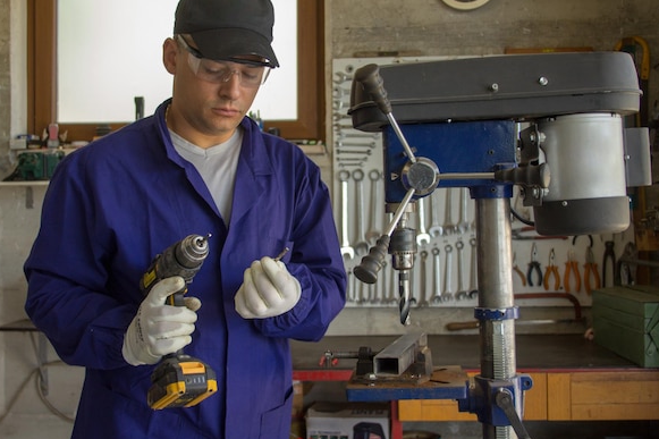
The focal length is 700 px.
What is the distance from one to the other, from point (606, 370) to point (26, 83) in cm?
297

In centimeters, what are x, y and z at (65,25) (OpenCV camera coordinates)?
(-134, -98, 352)

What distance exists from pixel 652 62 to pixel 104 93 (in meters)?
2.64

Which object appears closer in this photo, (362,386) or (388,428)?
(362,386)

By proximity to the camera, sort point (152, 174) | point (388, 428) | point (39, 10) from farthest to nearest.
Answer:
point (39, 10)
point (388, 428)
point (152, 174)

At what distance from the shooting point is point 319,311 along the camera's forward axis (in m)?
1.39

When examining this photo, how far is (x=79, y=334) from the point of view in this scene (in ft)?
4.22

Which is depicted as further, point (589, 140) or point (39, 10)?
point (39, 10)

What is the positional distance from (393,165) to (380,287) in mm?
2121

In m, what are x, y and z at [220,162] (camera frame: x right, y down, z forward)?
(-0.23, -0.12, 1.48)

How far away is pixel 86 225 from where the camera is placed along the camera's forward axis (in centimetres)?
137

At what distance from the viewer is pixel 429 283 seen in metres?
3.28

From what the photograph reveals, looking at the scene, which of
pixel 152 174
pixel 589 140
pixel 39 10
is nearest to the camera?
pixel 589 140

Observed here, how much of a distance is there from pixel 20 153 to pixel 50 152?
15 centimetres

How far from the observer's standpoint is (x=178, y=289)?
1.18 metres

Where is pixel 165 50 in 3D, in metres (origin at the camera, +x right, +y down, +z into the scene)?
(-0.35, -0.36, 1.47)

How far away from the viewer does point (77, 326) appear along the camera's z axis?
1286 mm

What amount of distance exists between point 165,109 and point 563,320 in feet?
7.78

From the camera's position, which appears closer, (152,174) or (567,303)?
(152,174)

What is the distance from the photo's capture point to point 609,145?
3.79ft

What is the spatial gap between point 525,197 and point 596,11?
2.48 m

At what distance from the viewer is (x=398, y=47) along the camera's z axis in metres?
3.33

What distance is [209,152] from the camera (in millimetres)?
1484
